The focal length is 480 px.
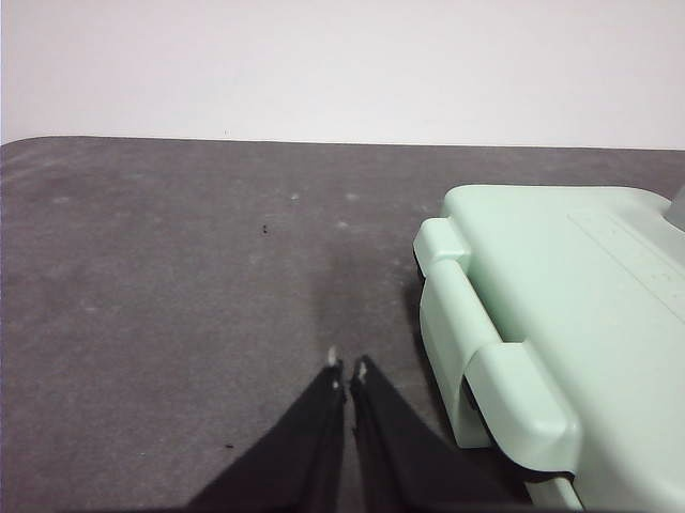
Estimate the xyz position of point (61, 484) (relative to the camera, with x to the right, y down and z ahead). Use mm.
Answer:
(-136, 107, 228)

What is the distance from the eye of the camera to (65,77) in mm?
622

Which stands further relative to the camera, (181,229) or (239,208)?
(239,208)

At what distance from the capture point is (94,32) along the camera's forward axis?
23.59 inches

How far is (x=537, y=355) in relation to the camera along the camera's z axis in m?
0.205

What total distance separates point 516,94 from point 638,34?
0.587 feet

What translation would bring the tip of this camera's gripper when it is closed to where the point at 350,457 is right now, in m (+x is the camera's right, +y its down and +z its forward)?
(-0.001, 0.074, 0.128)

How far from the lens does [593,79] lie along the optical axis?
70.1cm

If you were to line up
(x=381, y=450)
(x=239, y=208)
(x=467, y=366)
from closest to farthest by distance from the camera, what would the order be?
1. (x=381, y=450)
2. (x=467, y=366)
3. (x=239, y=208)

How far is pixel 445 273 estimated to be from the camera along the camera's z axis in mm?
274

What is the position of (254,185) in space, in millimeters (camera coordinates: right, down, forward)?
(-109, -82, 552)

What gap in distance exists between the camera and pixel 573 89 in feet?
2.315

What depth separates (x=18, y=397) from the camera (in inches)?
10.67

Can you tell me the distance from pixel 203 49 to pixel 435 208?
364mm

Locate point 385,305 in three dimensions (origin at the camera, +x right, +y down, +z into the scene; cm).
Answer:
(2.7, 3.6, 36.7)

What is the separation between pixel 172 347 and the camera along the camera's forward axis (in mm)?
313

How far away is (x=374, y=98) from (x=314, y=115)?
8.7cm

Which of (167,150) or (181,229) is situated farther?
(167,150)

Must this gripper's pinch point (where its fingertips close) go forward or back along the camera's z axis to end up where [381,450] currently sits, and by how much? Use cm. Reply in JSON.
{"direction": "back", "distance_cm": 4.2}

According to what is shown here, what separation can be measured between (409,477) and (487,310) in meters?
0.195

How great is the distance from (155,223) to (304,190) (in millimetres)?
165

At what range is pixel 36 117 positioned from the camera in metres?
0.642

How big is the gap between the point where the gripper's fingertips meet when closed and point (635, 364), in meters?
0.129

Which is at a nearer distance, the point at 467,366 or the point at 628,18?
the point at 467,366

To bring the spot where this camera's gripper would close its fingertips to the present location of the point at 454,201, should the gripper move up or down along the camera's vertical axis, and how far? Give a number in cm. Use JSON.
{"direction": "up", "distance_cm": 6.7}

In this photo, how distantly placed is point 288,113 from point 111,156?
0.767 feet

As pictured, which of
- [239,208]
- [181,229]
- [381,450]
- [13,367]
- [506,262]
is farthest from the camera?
[239,208]
